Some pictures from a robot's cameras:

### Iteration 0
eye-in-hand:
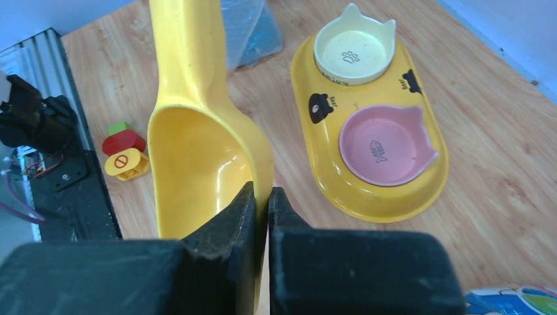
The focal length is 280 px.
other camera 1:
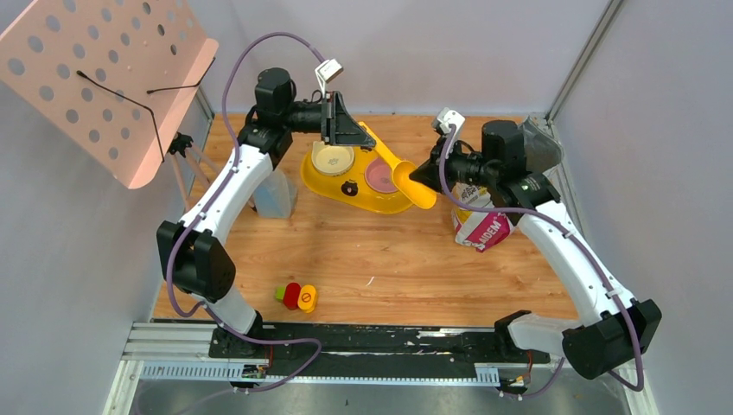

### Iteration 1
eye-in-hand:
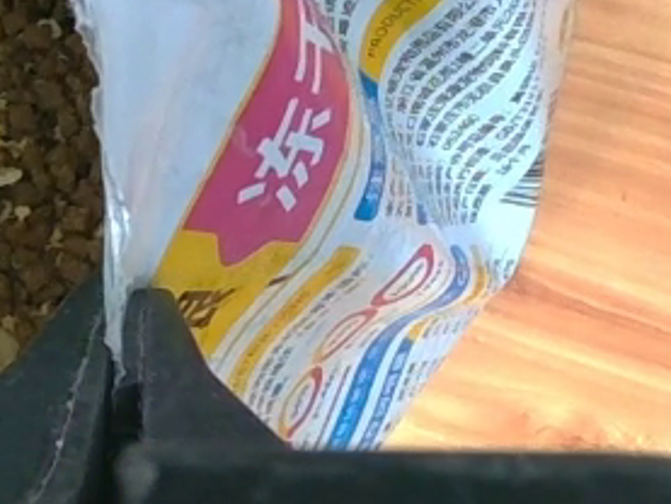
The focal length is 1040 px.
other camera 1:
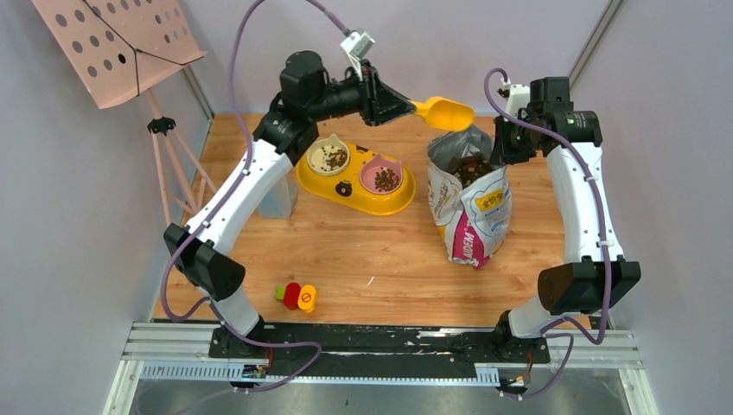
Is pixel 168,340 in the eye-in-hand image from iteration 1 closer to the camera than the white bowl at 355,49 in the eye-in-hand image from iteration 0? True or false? true
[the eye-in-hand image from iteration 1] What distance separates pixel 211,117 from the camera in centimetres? 12.8 centimetres
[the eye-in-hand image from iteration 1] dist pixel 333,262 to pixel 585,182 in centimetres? 26.2 centimetres
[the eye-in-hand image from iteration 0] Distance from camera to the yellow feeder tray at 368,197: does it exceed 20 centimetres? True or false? true
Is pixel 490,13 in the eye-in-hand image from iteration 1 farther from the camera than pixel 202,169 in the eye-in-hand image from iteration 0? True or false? true
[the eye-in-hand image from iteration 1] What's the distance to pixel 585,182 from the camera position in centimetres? 41.8 centimetres
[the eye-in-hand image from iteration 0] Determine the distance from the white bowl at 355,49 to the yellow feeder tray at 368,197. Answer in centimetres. 25.9 centimetres
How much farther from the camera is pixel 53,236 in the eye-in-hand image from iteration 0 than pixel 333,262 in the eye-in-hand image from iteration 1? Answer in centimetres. 28.6 centimetres
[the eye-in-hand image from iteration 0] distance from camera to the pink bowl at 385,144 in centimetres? 43.6 centimetres
